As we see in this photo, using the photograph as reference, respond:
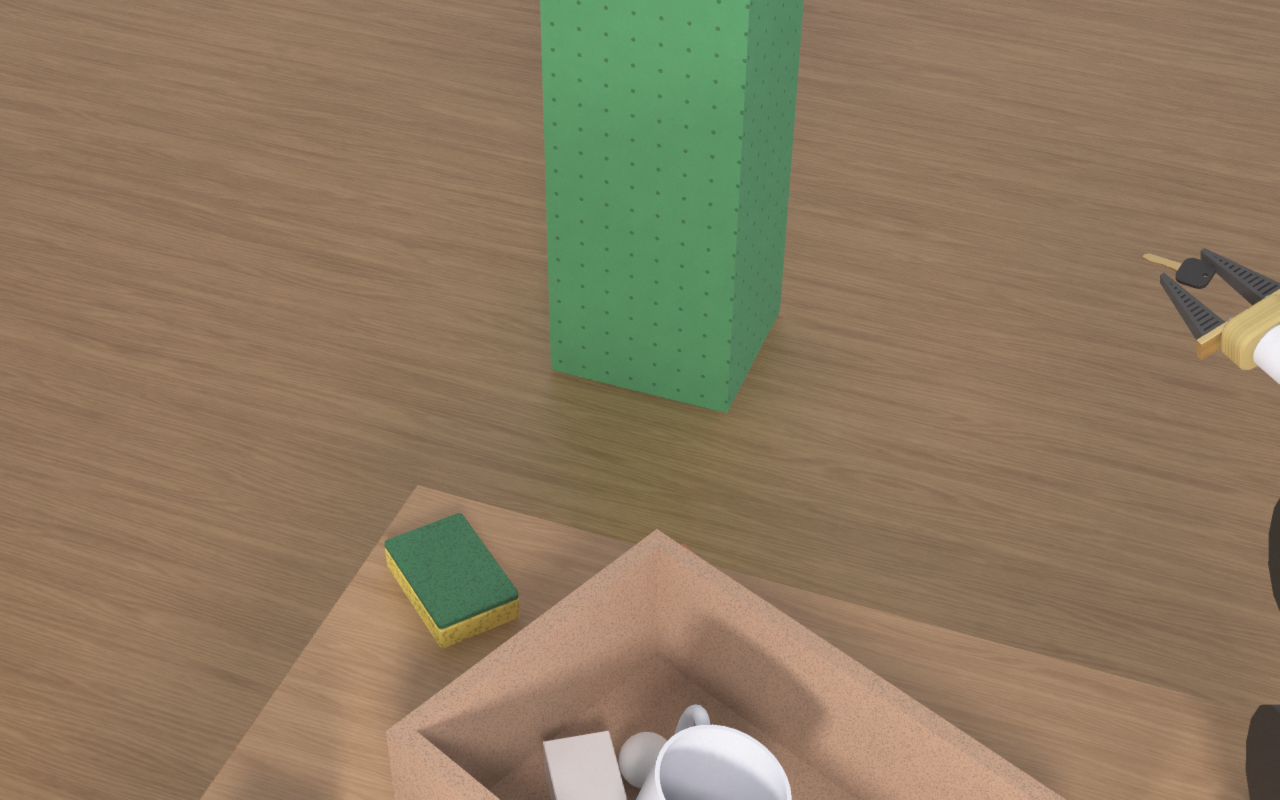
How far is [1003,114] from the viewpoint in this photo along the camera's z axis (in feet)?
11.026

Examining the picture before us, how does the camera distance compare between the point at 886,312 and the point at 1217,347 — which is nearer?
the point at 1217,347

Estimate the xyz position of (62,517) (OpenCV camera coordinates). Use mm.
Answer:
(-820, 167, 2494)

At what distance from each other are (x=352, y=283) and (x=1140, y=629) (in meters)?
1.380

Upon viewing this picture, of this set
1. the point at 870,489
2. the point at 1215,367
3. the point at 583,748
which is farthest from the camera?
the point at 1215,367

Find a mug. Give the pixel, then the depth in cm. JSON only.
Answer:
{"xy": [713, 765], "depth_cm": 117.4}

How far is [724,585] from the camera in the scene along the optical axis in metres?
1.247

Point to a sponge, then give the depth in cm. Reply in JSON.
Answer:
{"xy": [452, 579], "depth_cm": 137.5}

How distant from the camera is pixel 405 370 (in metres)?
2.753

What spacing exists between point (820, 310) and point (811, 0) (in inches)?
42.59

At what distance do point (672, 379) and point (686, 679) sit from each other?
1363 millimetres

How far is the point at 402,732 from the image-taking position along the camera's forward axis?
3.750ft

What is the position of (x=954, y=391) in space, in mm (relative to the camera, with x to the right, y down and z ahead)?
(488, -13, 2727)

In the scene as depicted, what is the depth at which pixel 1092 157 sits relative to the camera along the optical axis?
3.247 meters

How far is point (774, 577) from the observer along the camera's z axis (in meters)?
2.417

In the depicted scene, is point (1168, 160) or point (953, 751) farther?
point (1168, 160)

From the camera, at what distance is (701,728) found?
1143 mm

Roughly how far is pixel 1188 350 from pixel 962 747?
1.827 m

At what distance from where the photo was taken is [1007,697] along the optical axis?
4.350 feet
